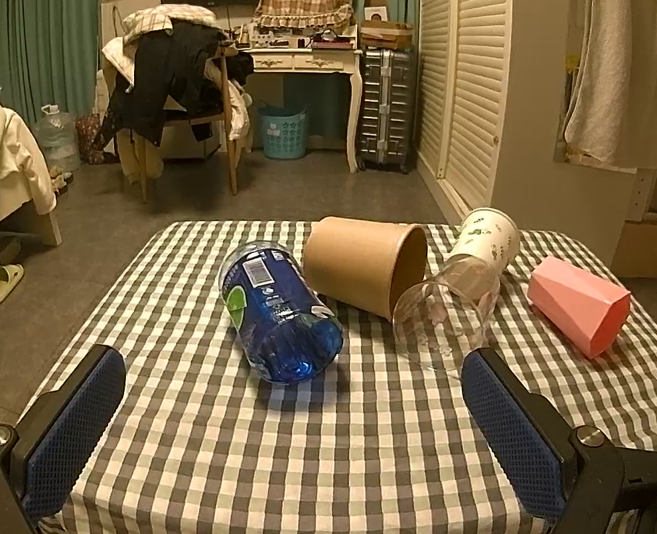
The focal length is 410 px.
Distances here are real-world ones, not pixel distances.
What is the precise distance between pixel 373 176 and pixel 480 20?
3.602 feet

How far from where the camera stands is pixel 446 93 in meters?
1.73

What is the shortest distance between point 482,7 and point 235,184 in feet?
4.55

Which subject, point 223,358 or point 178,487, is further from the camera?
point 223,358

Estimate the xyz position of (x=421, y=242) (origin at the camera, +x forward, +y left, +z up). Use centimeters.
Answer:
(36.3, -8.4, 2.1)

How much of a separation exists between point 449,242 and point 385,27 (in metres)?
1.95

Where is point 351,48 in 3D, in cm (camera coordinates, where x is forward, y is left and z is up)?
(194.8, -14.0, 114.9)

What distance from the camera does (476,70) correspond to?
4.629 feet

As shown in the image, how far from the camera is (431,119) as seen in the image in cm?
206.9

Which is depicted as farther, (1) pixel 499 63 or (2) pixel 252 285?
(1) pixel 499 63

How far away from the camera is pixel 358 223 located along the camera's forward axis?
1.137 ft

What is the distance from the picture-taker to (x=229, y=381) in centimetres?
28.6

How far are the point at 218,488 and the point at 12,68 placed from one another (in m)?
3.78

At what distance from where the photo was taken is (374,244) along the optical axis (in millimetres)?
321

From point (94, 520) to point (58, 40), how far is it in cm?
350.3

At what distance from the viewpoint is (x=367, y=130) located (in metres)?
2.19

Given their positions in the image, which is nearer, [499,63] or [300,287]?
[300,287]

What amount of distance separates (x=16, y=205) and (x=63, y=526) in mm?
1390

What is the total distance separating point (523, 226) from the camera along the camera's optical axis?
4.051 ft

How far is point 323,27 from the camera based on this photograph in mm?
2084

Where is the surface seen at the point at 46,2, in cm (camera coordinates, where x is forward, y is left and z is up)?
(215.5, 223.0, 208.7)

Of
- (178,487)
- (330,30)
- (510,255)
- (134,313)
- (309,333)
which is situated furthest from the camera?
(330,30)

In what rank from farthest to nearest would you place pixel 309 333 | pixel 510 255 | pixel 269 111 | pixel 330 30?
pixel 269 111
pixel 330 30
pixel 510 255
pixel 309 333
